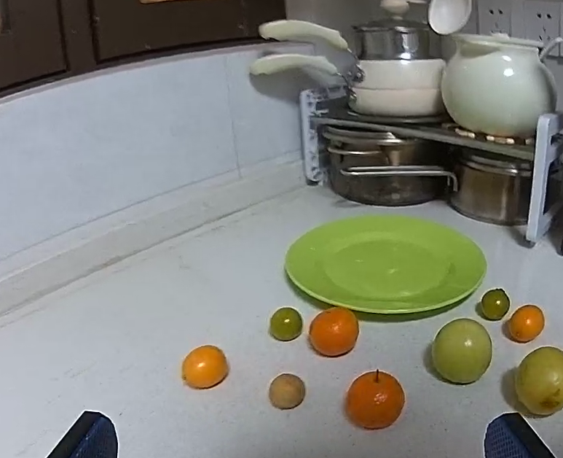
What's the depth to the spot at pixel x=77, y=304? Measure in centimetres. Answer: 48.3 centimetres
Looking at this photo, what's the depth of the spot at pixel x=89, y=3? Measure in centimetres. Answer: 53.3 centimetres
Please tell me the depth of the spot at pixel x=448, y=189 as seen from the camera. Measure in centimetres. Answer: 68.2 centimetres
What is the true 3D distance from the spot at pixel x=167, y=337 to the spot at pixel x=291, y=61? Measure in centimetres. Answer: 43.3 centimetres
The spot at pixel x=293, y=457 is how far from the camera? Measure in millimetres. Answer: 269 millimetres
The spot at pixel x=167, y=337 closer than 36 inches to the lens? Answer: yes
